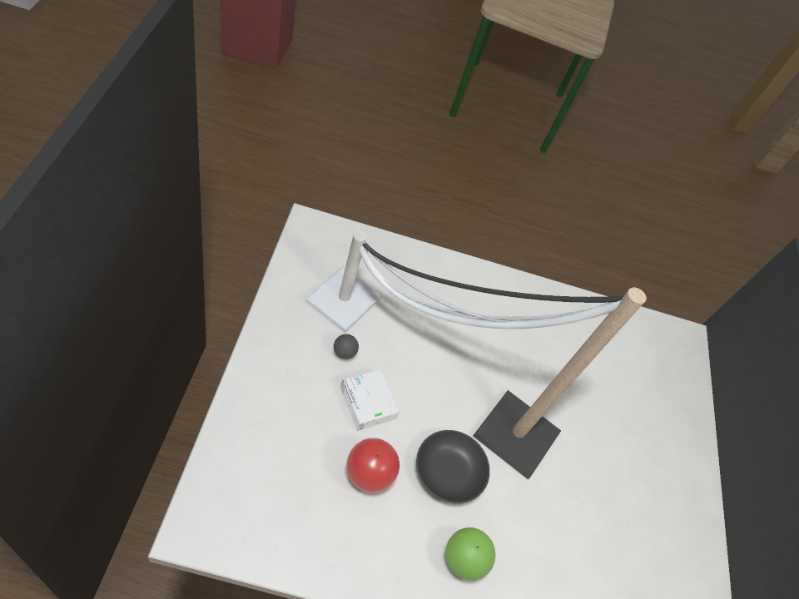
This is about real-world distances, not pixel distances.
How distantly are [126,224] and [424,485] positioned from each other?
604mm

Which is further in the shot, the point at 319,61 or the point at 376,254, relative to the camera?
the point at 319,61

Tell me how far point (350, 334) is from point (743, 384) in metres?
0.69

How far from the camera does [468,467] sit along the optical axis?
108.7 cm

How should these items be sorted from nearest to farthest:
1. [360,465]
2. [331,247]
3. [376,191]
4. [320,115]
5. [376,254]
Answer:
[360,465]
[376,254]
[331,247]
[376,191]
[320,115]

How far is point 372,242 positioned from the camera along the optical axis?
1316 millimetres

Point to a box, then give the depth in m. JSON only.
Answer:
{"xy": [369, 399], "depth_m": 1.093}

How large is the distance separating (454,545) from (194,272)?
87.1 centimetres

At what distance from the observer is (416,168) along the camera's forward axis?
2.44m

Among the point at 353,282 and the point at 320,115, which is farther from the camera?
the point at 320,115

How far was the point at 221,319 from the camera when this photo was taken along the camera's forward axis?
6.320 feet

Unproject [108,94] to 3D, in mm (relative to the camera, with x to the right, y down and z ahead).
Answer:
(-363, -256, 847)

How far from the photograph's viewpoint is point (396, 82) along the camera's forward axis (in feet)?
8.85

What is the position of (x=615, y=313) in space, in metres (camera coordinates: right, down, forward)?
(0.266, 0.017, 0.834)

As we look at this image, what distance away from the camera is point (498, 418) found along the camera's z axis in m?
1.14

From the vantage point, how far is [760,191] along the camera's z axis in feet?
9.17

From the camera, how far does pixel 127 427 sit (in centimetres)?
135.0

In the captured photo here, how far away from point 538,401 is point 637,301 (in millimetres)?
289
